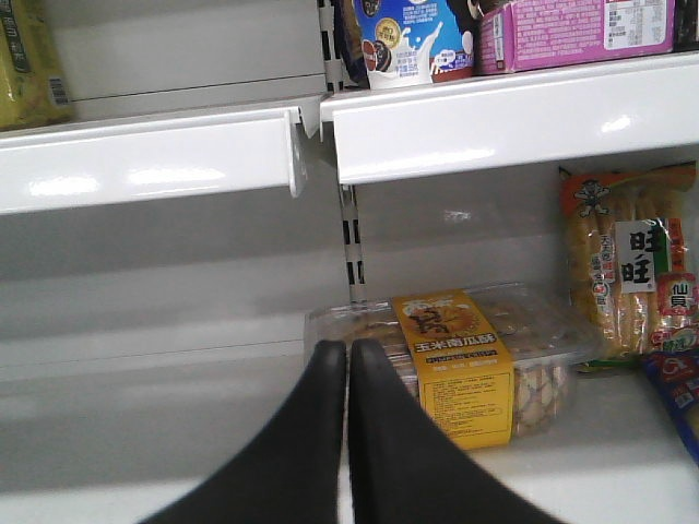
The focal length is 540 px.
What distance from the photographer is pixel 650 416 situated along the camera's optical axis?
456 millimetres

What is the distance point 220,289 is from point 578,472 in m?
0.40

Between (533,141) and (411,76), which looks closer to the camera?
(533,141)

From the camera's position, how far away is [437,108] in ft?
0.66

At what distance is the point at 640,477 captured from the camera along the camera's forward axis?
39.6 centimetres

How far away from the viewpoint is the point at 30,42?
0.48 m

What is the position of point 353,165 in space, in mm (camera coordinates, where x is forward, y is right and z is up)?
(202, 2, 30)

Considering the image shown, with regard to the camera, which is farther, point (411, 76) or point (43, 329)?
point (43, 329)

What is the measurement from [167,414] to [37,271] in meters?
0.23

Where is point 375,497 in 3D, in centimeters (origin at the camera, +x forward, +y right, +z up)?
(6.5, 0.3, -3.0)

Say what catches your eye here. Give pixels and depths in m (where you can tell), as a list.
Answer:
- clear plastic snack box (470, 361)
- snack bag (634, 274): 0.515 m

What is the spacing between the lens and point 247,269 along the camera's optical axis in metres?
0.61

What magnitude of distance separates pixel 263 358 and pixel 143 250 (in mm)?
184

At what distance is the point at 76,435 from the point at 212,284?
198mm

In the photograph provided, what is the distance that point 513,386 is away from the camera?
1.362ft

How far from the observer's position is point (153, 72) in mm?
546

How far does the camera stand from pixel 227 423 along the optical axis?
526 millimetres

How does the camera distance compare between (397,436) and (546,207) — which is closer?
(397,436)
